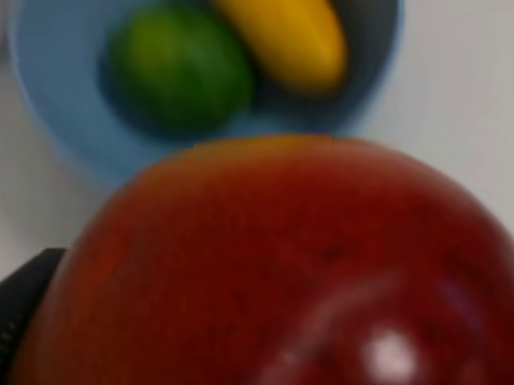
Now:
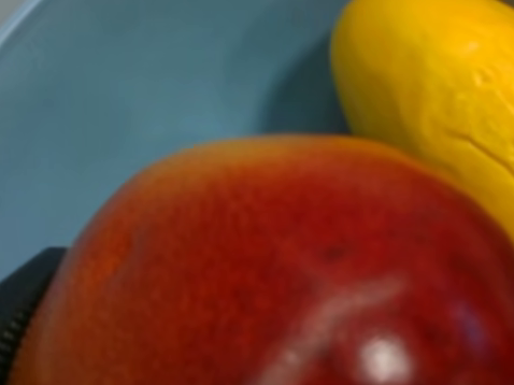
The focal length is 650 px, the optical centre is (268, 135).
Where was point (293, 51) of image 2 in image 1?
out of view
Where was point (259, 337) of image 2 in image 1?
on the gripper
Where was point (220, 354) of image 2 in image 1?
on the gripper
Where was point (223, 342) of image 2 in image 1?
on the gripper
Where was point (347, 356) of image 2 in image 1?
on the gripper
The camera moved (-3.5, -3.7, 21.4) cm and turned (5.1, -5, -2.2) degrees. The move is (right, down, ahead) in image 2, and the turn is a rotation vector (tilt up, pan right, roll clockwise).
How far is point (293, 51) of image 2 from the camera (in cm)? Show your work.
In image 1: out of view, so can't triangulate
Depth by eye ≈ 20.0 cm
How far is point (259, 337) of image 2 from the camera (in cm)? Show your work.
In image 1: it moves with the camera, so can't triangulate
Depth by eye ≈ 6.7 cm
